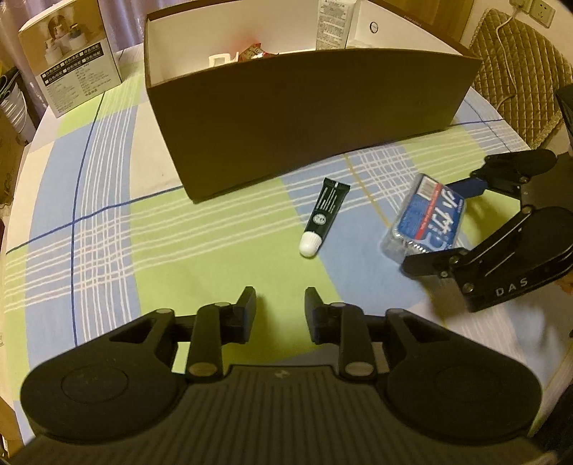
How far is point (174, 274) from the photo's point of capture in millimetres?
195

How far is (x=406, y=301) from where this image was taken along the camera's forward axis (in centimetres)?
18.6

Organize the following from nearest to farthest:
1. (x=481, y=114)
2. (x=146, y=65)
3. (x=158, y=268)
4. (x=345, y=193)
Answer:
1. (x=146, y=65)
2. (x=158, y=268)
3. (x=345, y=193)
4. (x=481, y=114)

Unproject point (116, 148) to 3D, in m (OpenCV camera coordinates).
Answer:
(-0.195, -0.093, 0.261)

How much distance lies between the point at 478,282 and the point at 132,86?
0.479 metres

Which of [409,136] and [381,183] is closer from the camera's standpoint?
[381,183]

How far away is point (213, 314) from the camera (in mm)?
94

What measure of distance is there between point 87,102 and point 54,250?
26.9cm

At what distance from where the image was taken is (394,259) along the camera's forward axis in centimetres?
20.0

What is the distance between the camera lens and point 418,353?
62 millimetres

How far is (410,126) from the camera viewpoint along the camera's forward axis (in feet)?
0.851

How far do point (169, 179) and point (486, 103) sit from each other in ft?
1.783

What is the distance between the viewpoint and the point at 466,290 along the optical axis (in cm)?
12.7

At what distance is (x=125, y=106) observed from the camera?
301mm

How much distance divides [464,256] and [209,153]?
0.622ft

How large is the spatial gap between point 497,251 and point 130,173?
1.051 feet

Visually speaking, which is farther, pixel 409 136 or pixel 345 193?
pixel 409 136

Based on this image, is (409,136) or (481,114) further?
(481,114)

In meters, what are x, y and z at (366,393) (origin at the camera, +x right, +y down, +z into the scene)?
(0.019, 0.038, 0.051)

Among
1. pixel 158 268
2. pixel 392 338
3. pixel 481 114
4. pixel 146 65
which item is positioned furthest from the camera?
pixel 481 114

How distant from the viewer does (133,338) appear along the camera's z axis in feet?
0.258

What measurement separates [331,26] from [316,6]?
15.0cm

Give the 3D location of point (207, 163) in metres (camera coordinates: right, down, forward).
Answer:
(-0.057, -0.049, 0.195)
